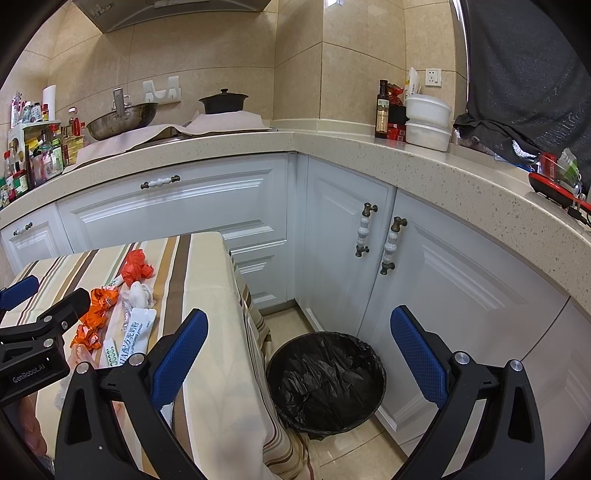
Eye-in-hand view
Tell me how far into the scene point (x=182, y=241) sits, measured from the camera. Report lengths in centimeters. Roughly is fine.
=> 48 cm
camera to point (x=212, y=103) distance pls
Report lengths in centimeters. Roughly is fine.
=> 68 cm
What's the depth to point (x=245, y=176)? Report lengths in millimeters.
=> 637 mm
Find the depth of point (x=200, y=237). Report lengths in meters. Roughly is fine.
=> 0.50 m
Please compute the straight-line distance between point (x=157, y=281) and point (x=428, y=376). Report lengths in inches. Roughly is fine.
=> 16 in
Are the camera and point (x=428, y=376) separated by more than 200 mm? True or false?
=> false
